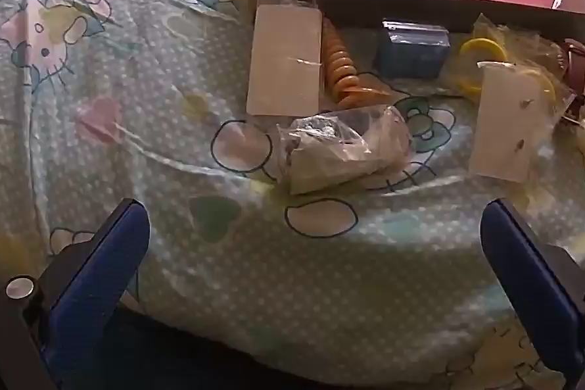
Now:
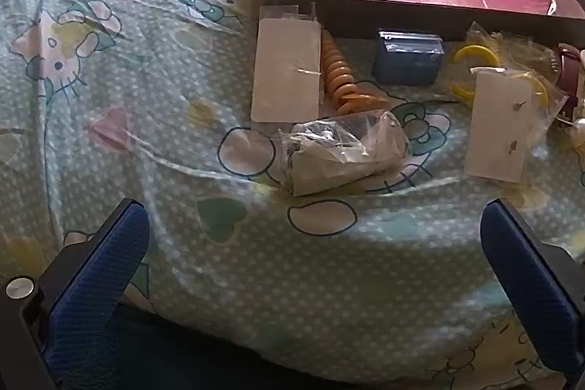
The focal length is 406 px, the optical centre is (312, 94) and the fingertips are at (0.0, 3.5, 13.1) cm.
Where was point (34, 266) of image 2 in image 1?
[21, 264]
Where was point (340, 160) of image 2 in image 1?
[341, 158]
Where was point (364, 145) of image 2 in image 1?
[366, 142]
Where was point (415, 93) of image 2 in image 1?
[419, 86]
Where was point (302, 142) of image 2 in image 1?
[301, 139]
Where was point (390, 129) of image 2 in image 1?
[393, 125]
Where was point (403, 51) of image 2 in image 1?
[408, 43]
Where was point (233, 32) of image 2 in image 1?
[229, 19]
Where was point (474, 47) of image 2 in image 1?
[481, 40]
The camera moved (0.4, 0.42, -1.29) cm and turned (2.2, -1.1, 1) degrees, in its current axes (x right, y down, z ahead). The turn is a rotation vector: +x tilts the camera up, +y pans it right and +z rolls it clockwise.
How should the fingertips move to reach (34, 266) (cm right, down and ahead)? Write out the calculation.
In image 1: (21, 264)
Lens distortion: too large to triangulate
Depth ≈ 18.9 cm
Right of the camera ≈ -17.0 cm
Down from the camera ≈ 10.5 cm
From the fingertips = (right, down, depth) − fingertips = (-17.0, 10.5, 18.9) − (0.0, 3.5, 13.1) = (-17.0, 7.0, 5.8) cm
Would closing now pinch that exact spot? no
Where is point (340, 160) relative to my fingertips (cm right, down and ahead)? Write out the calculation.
In image 1: (341, 158)
Lens distortion: small
Corrected for the turn = (341, 158) rotated by (-2.2, 1.1, -1) degrees = (350, 174)
Disparity in y = 174 − 160 = 14 px
Pixels from centre = 174 − 94 = 80 px
Depth = (focal length × move down − pixels from centre × move ahead) ÷ disparity = (406 × 0.42 − 80 × (-1.29)) ÷ 14 = (170.52 − (-103.2)) ÷ 14 = 273.72 ÷ 14 = 19.6 cm
Right of the camera = (x − centre x) × depth ÷ focal length = (340 − 312) × 19.6 ÷ 406 = 1.4 cm
Down from the camera = (y − centre y) × depth ÷ focal length = (160 − 94) × 19.6 ÷ 406 = 3.2 cm
From the fingertips = (right, down, depth) − fingertips = (1.4, 3.2, 19.6) − (0.0, 3.5, 13.1) = (1.4, -0.3, 6.5) cm
Would closing now pinch that exact spot? no
